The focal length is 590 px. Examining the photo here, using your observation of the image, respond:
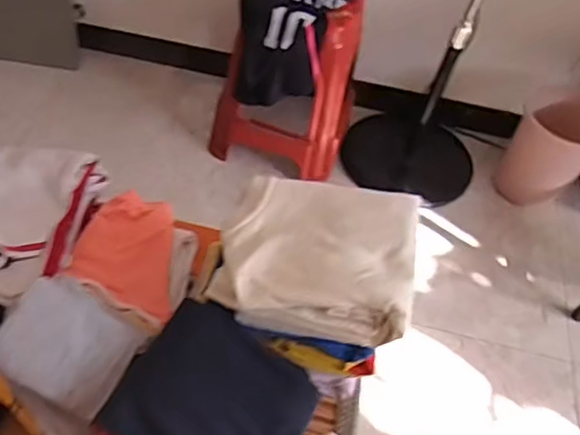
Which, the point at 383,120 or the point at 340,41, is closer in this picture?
the point at 340,41

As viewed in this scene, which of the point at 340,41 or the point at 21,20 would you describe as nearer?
the point at 340,41

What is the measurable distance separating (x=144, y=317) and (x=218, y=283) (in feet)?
0.593

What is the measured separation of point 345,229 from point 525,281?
1.178 metres

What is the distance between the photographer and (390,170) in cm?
208.3

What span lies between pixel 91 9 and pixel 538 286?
5.202 feet

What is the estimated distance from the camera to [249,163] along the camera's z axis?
5.873 ft

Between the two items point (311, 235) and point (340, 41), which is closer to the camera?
point (311, 235)

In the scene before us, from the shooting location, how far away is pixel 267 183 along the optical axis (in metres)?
0.743

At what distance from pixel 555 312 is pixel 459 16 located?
80.7 centimetres

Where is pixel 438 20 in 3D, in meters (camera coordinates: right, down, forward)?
(0.367, -0.497, 1.674)

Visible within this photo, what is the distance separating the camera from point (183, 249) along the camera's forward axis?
36.90 inches

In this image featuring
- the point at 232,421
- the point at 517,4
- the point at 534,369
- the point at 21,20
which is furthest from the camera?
the point at 517,4

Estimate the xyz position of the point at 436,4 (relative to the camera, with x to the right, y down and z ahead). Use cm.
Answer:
(35.8, -53.0, 165.6)

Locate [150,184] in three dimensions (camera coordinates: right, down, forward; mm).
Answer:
(-428, -95, 1762)

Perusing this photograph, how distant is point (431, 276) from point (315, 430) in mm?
967

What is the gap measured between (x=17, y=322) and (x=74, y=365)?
0.257ft

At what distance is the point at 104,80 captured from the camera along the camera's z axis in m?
1.970

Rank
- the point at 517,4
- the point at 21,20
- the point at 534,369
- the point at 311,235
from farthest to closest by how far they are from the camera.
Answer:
1. the point at 517,4
2. the point at 21,20
3. the point at 534,369
4. the point at 311,235

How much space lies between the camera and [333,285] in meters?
0.672

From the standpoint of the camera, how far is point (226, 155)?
5.871 ft

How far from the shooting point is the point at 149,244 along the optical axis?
886 millimetres

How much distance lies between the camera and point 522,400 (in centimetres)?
146.7
